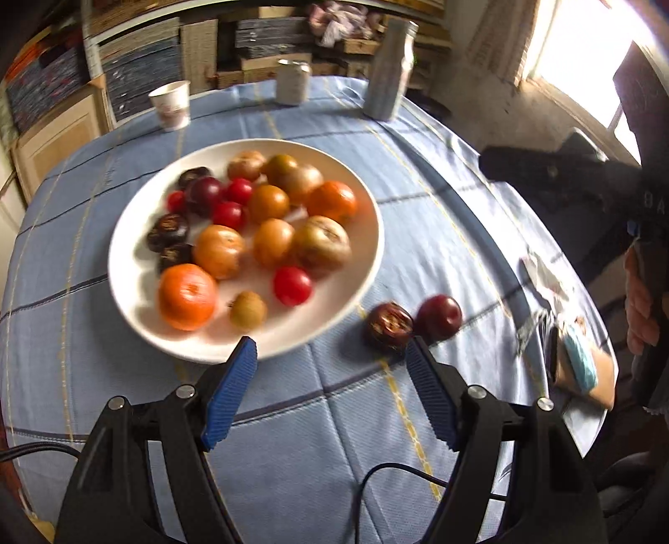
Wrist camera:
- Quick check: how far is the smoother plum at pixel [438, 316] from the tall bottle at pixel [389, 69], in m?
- 0.411 meters
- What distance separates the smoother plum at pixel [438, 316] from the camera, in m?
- 0.187 meters
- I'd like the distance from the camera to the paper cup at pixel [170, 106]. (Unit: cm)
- 30.2 centimeters
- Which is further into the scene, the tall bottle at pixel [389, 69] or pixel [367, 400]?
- The tall bottle at pixel [389, 69]
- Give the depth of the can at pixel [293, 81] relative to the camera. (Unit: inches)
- 14.3 inches
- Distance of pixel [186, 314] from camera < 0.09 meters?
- No
